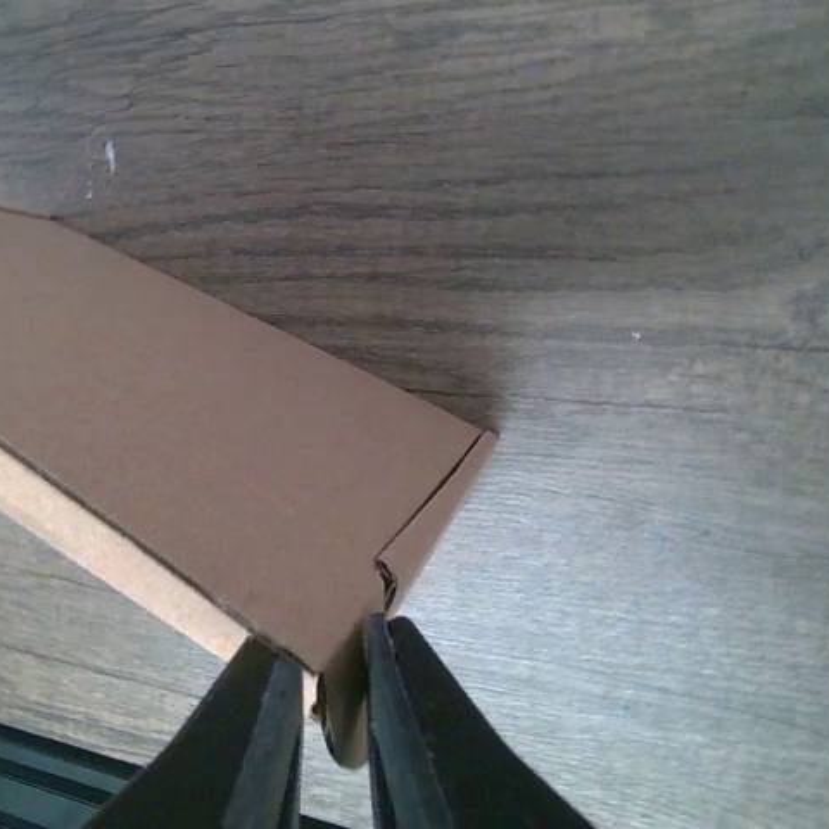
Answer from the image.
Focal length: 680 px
The approach depth from the fingertips to the box at (240, 479) is about 3.2 cm.
Pointing the fingers straight at the box at (240, 479) calls for a shift of 1.7 cm left and 1.0 cm up.
